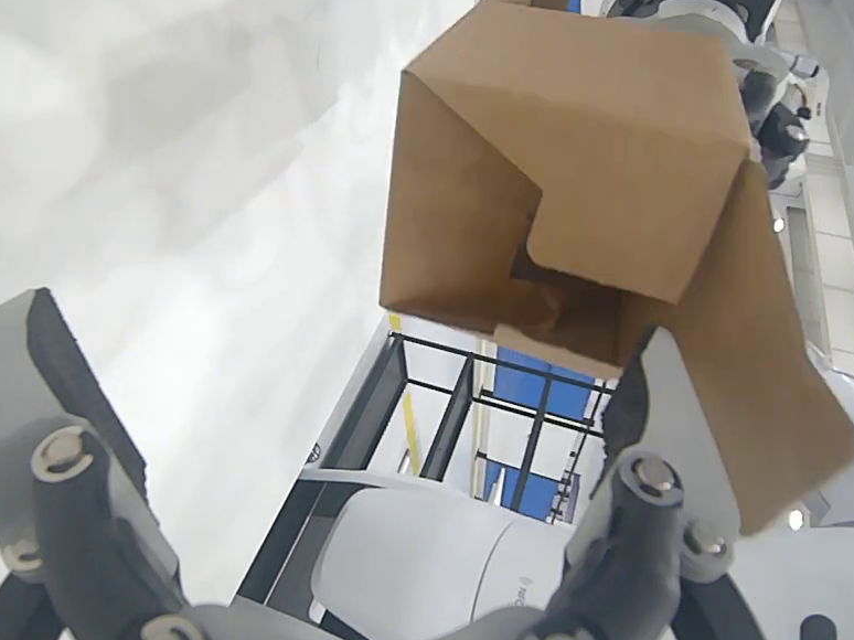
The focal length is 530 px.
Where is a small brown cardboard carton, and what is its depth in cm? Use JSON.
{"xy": [576, 198], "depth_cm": 12.4}
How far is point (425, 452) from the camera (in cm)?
339.9
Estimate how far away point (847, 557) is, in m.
0.380
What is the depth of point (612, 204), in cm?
12.2
